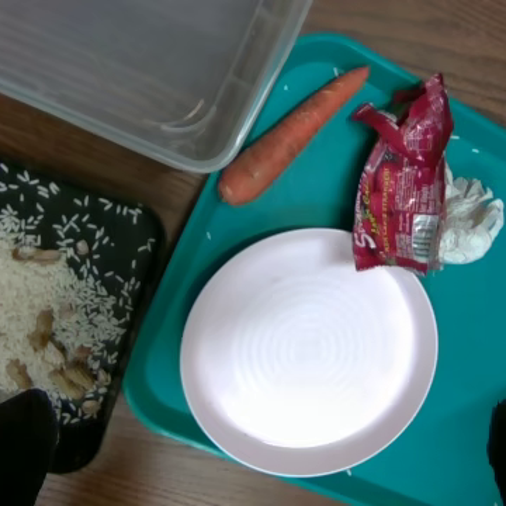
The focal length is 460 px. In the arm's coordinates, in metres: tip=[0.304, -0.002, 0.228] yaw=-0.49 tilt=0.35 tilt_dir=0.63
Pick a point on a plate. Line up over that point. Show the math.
Plate: pixel (311, 338)
Spot straight below the gripper: (221, 254)
Gap right in the picture ≈ 0.065 m
Gap up in the picture ≈ -0.062 m
Picture right, in the arm's axes = (cos(yaw), sin(yaw)) = (cos(-0.49), sin(-0.49)) = (0.882, -0.471)
Picture up, in the arm's axes = (-sin(yaw), cos(yaw)) = (0.471, 0.882)
Move = gap right * picture right + gap up * picture up = 0.065 * (0.882, -0.471) + (-0.062) * (0.471, 0.882) = (0.028, -0.085) m
Goal = tip + move = (0.304, -0.002) + (0.028, -0.085) = (0.332, -0.087) m
Distance to move = sqrt(0.028^2 + (-0.085)^2) = 0.089 m
Lined up to begin with (within 0.02 m)? 0.089 >= 0.02, so no
